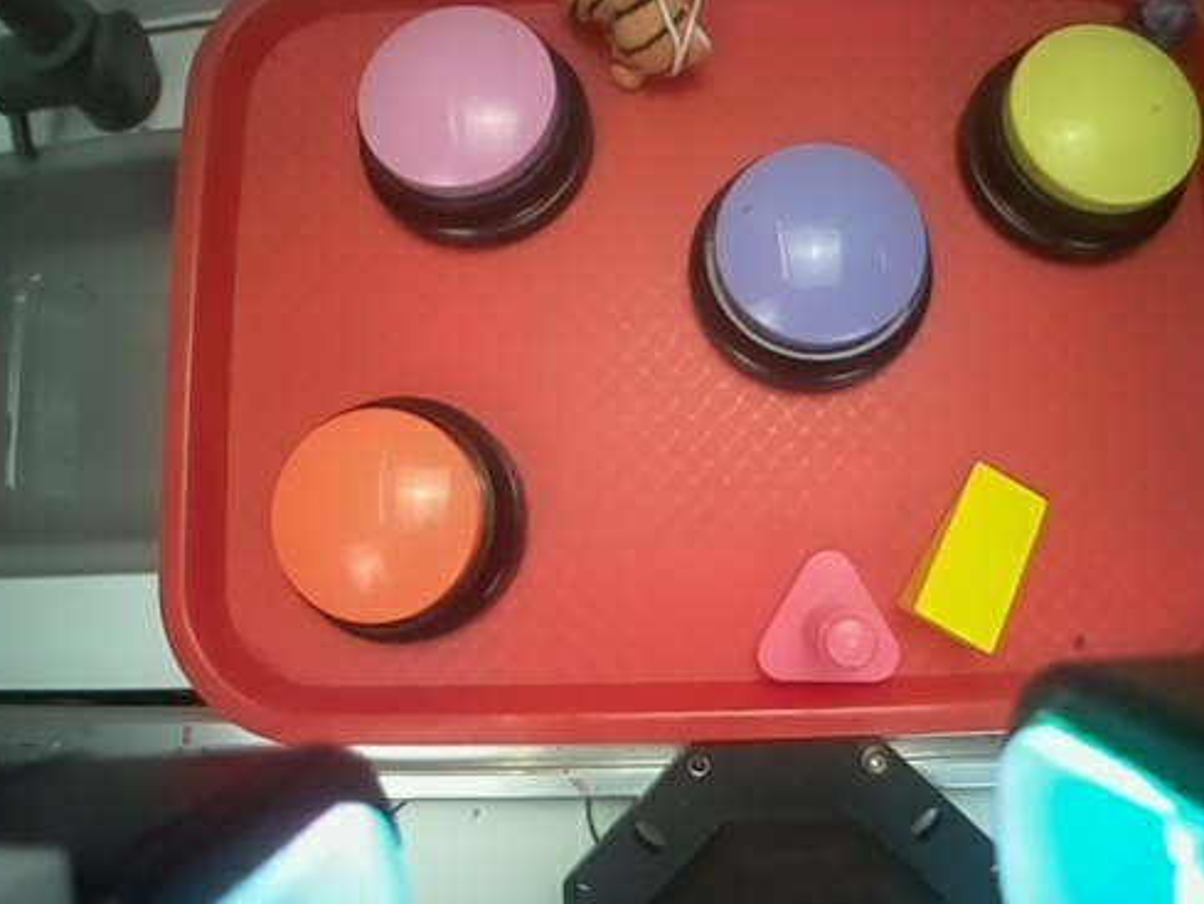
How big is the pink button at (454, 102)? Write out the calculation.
Physical size ≈ 6.9 cm
Endpoints: (358, 102), (555, 102)
Size in pixels = 555 − 358 = 197 px
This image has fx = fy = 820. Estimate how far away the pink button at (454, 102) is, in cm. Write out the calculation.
Distance = focal length × physical size / size in pixels = 820 × 6.9 / 197 = 28.7 cm
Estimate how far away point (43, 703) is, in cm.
29.1
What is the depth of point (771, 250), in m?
0.263
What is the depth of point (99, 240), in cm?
32.3
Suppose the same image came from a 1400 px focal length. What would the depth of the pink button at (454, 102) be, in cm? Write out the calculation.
Distance = focal length × physical size / size in pixels = 1400 × 6.9 / 197 = 49.0 cm
